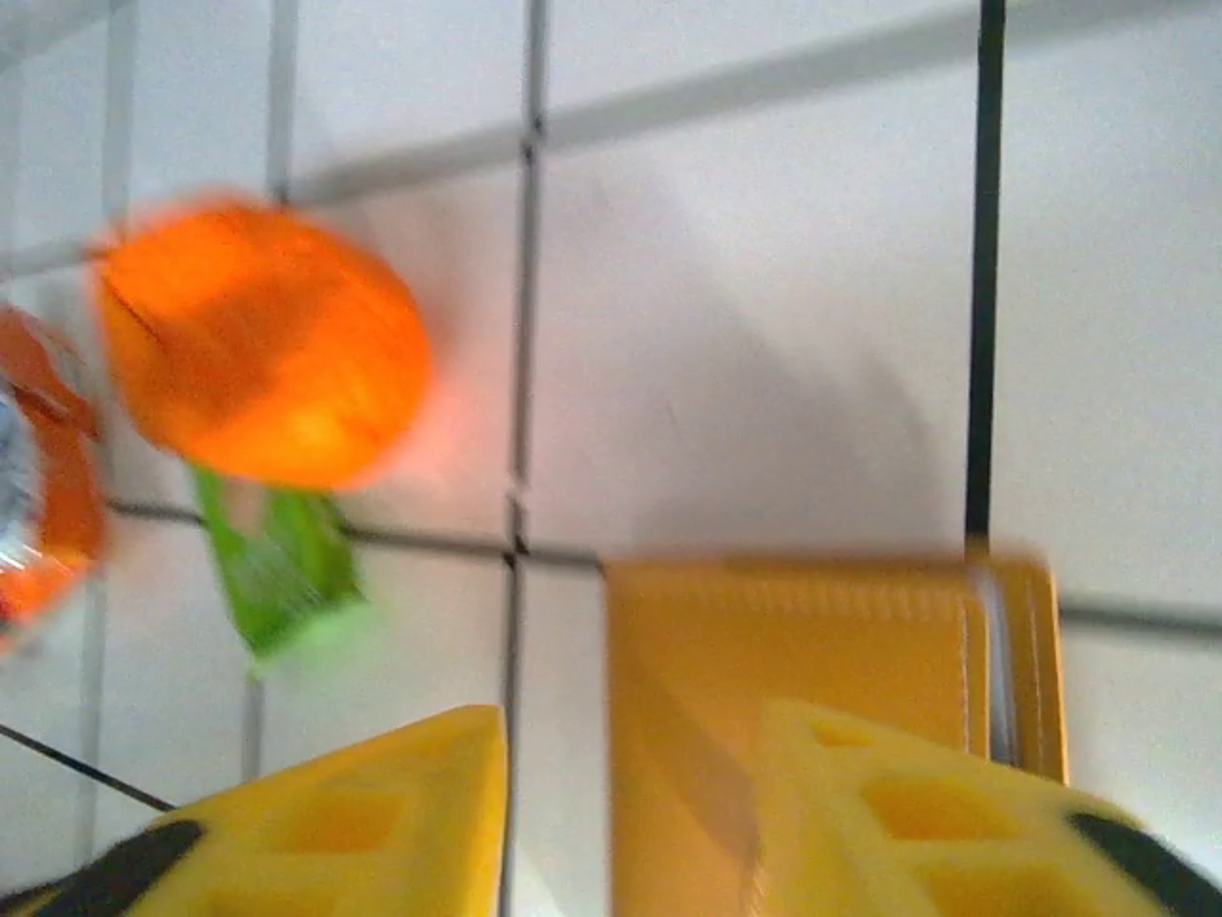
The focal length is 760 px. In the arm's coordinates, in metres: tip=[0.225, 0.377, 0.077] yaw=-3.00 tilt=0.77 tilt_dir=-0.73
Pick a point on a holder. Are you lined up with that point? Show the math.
Holder: pixel (804, 650)
Where the gripper would land, going straight down: (763, 683)
Offset right in the image ≈ 0.008 m
Offset up in the image ≈ 0.006 m
Image right, in the arm's axes = (cos(yaw), sin(yaw)) = (cos(-3.00), sin(-3.00)) = (-0.990, -0.141)
Image up, in the arm's axes = (-sin(yaw), cos(yaw)) = (0.141, -0.990)
Move = offset right * image right + offset up * image up = 0.008 * (-0.990, -0.141) + 0.006 * (0.141, -0.990) = (-0.007, -0.007) m
Goal = tip + move = (0.225, 0.377) + (-0.007, -0.007) = (0.218, 0.370) m
Distance to move = sqrt((-0.007)^2 + (-0.007)^2) = 0.010 m
Lined up (within 0.02 m)? 0.010 < 0.02, so yes
